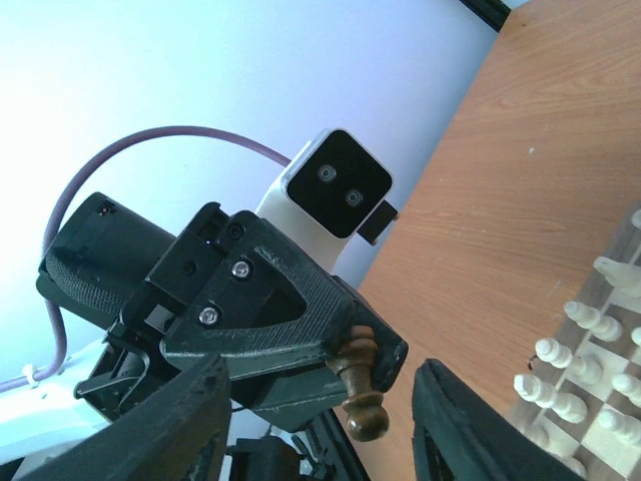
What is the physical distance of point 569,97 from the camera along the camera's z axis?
0.441m

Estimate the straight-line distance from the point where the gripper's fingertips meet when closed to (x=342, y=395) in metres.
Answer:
0.024

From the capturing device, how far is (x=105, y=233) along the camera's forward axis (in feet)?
0.685

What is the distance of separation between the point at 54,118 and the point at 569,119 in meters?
0.681

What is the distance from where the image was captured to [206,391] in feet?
0.246

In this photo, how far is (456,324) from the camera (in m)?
0.428

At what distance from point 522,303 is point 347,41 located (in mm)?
517

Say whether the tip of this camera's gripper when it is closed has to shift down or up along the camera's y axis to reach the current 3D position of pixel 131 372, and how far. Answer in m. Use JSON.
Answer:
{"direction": "down", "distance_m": 0.054}

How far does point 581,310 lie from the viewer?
0.809ft

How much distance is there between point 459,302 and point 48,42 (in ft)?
2.160

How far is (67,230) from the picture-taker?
20.1cm

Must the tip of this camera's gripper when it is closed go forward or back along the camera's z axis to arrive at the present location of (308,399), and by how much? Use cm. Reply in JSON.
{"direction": "forward", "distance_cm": 3.0}

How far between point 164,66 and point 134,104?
7.5 centimetres

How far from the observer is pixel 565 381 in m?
0.272

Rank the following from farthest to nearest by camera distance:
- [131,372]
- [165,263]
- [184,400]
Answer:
[131,372]
[165,263]
[184,400]

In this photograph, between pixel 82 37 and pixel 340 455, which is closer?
pixel 340 455

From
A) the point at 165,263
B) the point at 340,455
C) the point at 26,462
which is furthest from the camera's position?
the point at 340,455

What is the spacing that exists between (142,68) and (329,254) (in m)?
0.547

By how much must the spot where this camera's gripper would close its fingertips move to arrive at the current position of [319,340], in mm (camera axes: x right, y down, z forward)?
(-2, -7, 4)

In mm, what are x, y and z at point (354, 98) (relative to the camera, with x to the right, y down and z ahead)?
(59, -244, 683)

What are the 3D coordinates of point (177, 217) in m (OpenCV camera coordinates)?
(-0.231, -0.034, 0.635)

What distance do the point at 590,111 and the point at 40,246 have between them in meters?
0.747

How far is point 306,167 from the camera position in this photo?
180 mm

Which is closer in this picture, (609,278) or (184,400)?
(184,400)

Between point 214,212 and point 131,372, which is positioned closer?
point 214,212

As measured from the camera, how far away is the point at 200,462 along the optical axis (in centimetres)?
7.9

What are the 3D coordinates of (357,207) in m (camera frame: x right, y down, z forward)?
(0.018, -0.015, 0.190)
